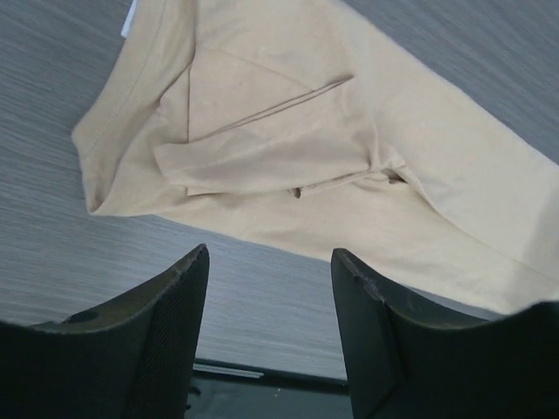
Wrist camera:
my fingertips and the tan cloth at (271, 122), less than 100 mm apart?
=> no
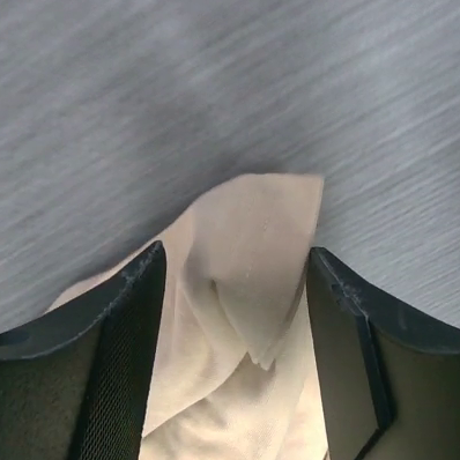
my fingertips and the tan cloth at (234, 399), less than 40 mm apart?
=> no
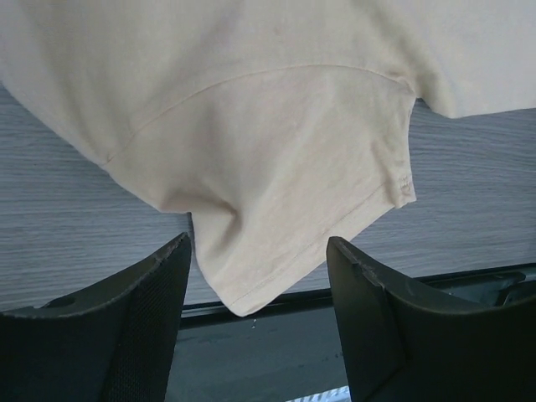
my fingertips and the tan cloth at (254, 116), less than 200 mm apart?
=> yes
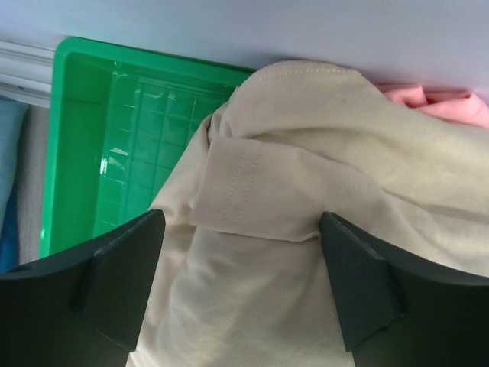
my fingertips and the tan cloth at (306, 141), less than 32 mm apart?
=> no
